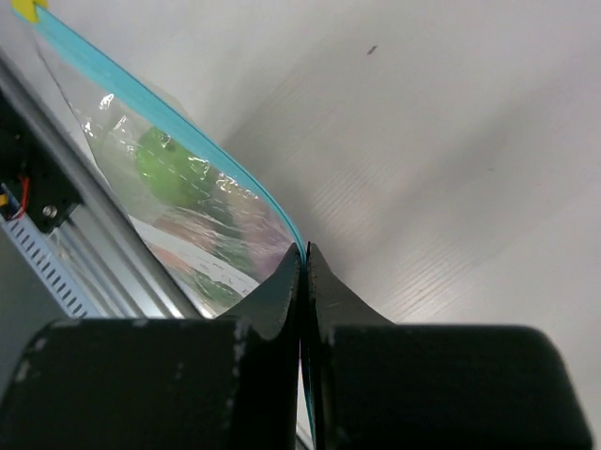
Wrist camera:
Tell me the distance between the spot at [446, 155] and the spot at [68, 288].
A: 27 in B: 8 in C: 12 in D: 18 in
Answer: D: 18 in
Compute the depth of the spot at [377, 42] in camera coordinates.
A: 59 in B: 22 in C: 13 in D: 36 in
Answer: C: 13 in
distance from the spot at [160, 22] to the spot at [377, 42]?
A: 9 in B: 19 in
Answer: A: 9 in
